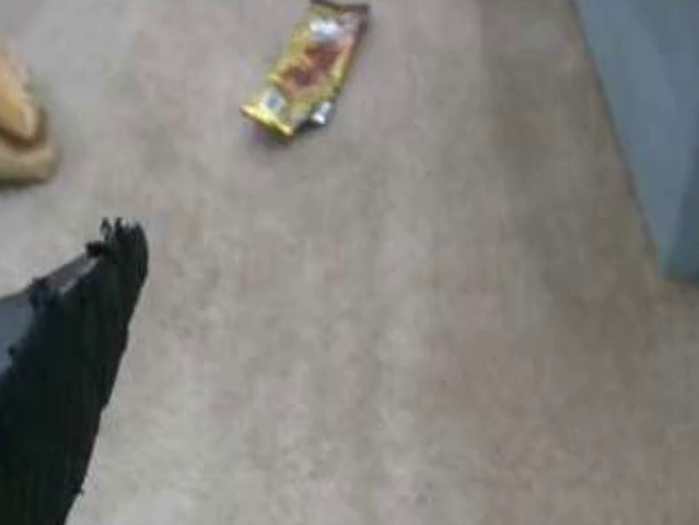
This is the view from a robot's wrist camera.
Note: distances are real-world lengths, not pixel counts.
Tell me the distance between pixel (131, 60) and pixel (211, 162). That's roughly 192 mm.
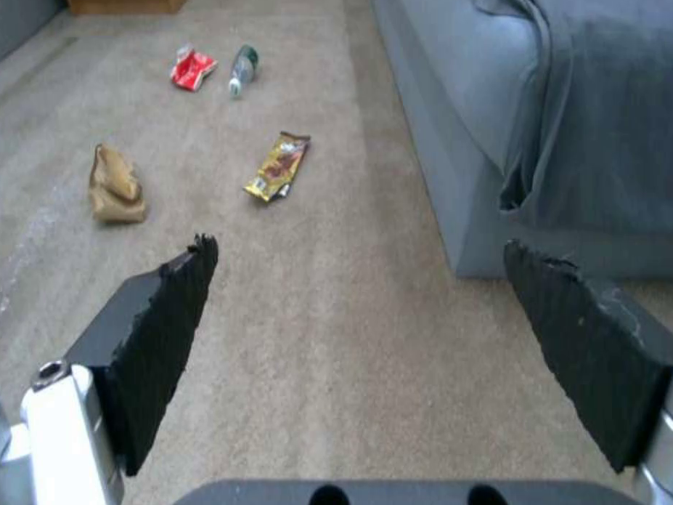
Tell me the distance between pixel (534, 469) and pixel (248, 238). That's roughly 493 mm.
